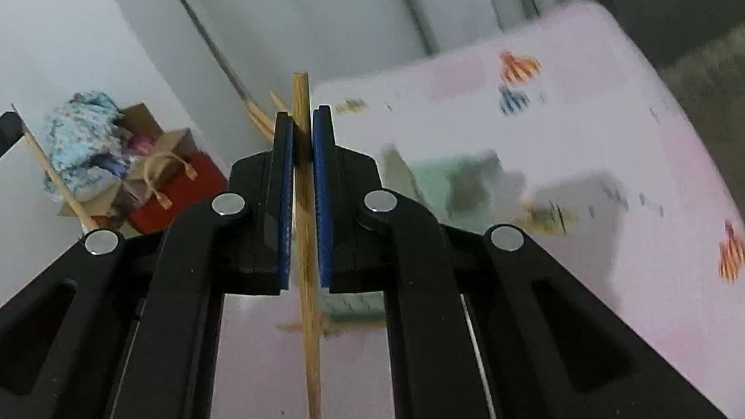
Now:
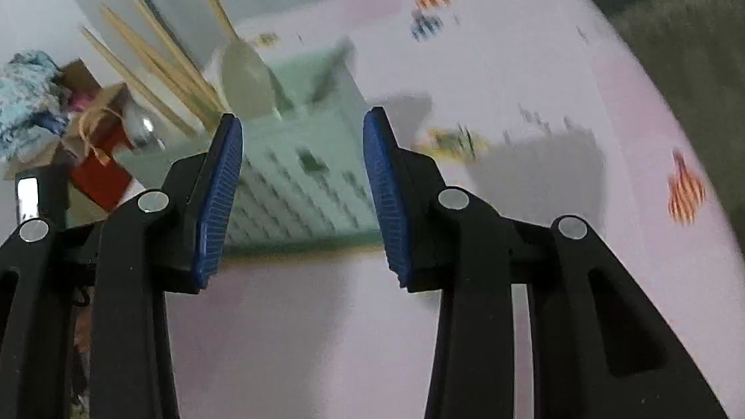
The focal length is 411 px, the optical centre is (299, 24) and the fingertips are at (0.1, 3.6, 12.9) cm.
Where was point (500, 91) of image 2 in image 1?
[584, 168]
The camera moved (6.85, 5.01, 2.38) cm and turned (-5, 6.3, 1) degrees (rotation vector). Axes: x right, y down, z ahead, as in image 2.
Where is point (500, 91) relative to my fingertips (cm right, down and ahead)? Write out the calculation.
Match in image 1: (584, 168)
Lens distortion: too large to triangulate
Depth by eye ≈ 32.8 cm
Right of the camera ≈ 17.7 cm
Down from the camera ≈ 5.9 cm
Offset = (right, down, depth) − fingertips = (17.7, 5.9, 32.8) − (0.1, 3.6, 12.9) = (17.6, 2.3, 19.9) cm
Between the fingers? no
